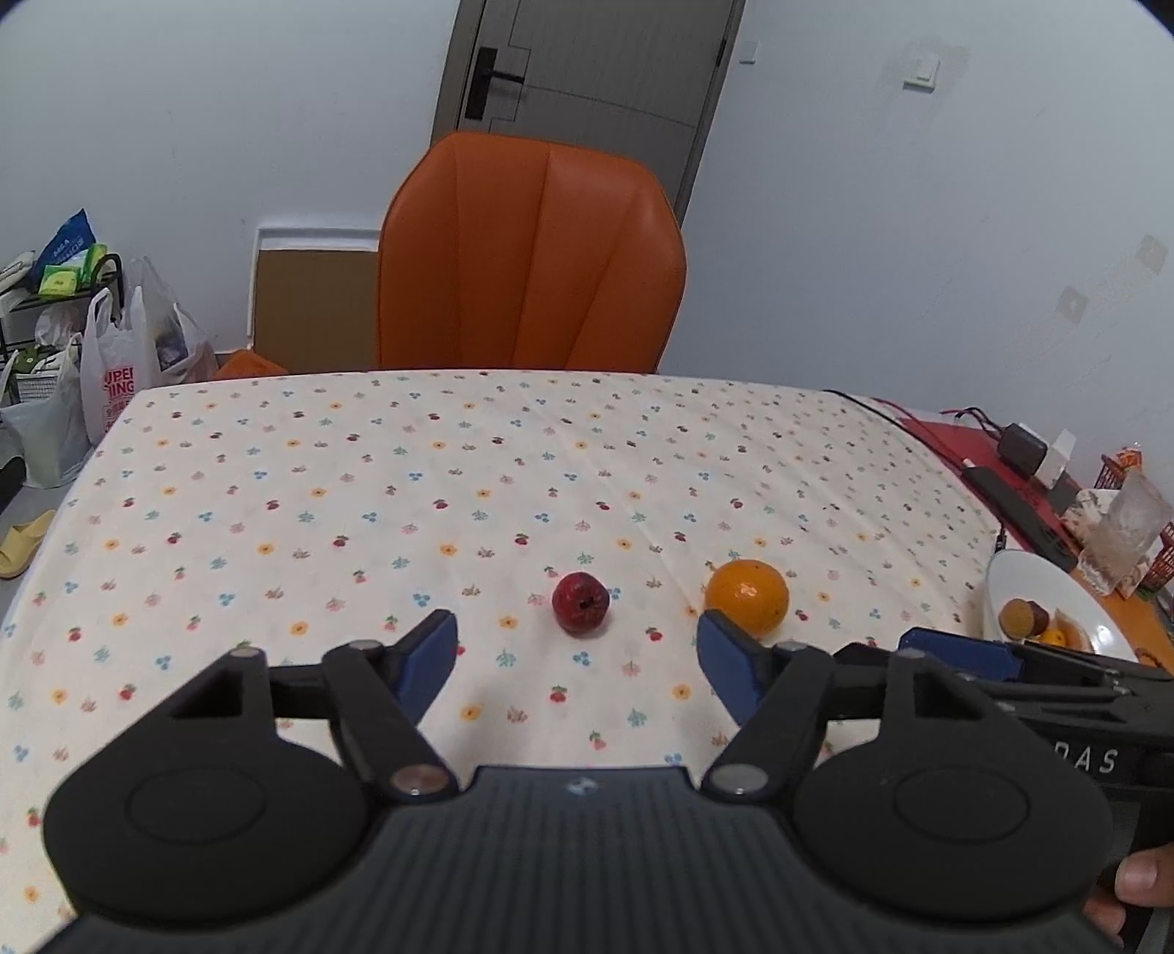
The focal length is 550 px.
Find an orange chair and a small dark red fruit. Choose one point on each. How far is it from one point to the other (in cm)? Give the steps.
Orange chair: pixel (532, 256), depth ≈ 84.5 cm
Small dark red fruit: pixel (580, 603), depth ≈ 22.7 cm
Offset in the image plane ≈ 44.3 cm
Depth offset = 84.5 - 22.7 = 61.8 cm
Straight-line distance = √(offset in the image plane² + depth offset²) = √(44.3² + 61.8²) = 76.0 cm
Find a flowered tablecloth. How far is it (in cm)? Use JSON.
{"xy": [367, 514], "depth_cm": 26.2}
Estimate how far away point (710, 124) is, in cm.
152.9
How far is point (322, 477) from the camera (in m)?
0.274
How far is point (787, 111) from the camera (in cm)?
120.2
